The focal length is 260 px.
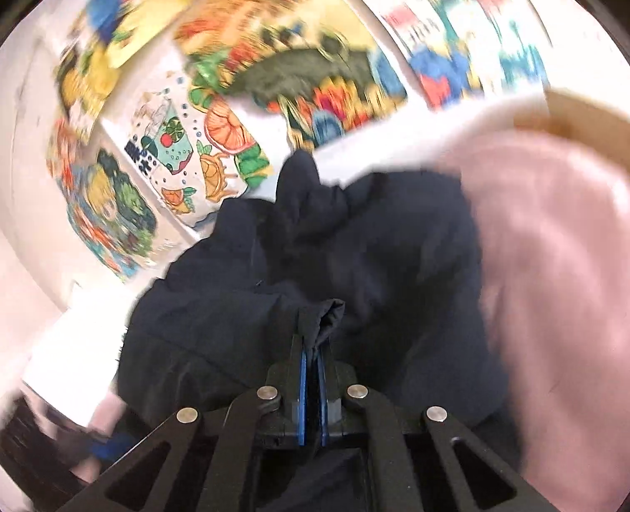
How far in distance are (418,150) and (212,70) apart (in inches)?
14.38

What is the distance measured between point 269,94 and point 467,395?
17.32 inches

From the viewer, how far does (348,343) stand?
0.189 m

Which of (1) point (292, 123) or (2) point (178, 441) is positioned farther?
(1) point (292, 123)

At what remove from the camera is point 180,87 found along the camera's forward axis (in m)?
0.341

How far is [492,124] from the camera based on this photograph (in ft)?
0.978

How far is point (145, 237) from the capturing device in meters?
0.589

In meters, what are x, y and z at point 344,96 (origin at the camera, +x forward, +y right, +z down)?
(0.336, 0.046, -0.244)

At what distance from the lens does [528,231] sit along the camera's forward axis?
0.152 m

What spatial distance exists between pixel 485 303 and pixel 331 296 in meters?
0.131

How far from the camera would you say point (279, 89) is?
1.110ft

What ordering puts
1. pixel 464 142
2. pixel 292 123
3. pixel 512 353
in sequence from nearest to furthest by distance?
pixel 512 353 → pixel 464 142 → pixel 292 123

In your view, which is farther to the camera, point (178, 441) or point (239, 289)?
point (239, 289)

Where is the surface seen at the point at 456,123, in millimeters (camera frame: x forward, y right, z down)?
(320, 222, -212)

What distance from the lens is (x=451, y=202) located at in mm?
204

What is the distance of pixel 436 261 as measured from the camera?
0.578 ft

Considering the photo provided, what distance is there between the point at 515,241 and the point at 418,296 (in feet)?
0.323
